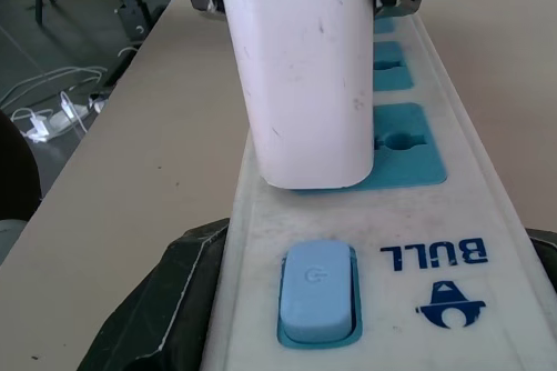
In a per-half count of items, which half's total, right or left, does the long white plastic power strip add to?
right
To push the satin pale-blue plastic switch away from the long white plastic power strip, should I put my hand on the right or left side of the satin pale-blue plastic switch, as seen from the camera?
right
